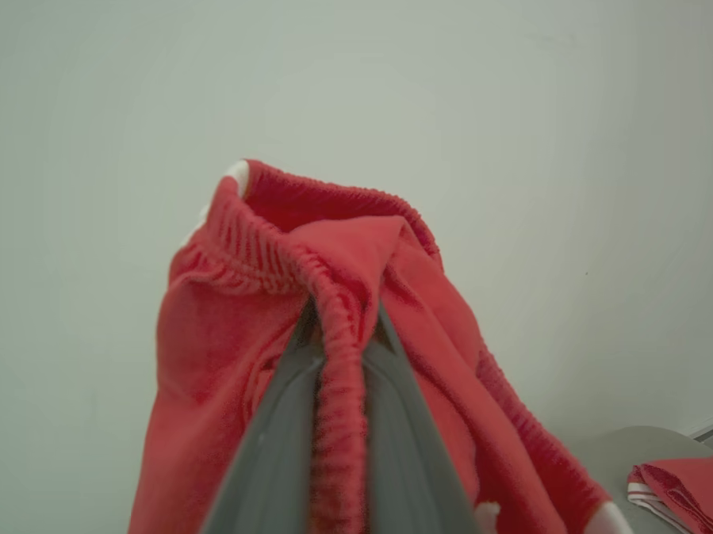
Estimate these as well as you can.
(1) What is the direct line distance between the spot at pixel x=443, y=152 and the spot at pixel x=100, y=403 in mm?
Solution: I get 448 millimetres.
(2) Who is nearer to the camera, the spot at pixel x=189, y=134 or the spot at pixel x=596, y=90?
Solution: The closer one is the spot at pixel x=189, y=134.
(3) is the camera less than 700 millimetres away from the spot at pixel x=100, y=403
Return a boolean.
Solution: true
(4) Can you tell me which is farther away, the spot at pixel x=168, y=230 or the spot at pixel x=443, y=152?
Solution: The spot at pixel x=443, y=152 lies farther out.
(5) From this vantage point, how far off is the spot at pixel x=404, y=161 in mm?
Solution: 431 millimetres.
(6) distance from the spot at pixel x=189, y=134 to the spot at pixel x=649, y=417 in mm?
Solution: Best guess: 986 millimetres.
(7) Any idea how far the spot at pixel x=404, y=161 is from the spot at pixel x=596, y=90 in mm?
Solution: My estimate is 305 millimetres.
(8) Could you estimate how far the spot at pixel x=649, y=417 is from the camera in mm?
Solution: Approximately 797 millimetres.
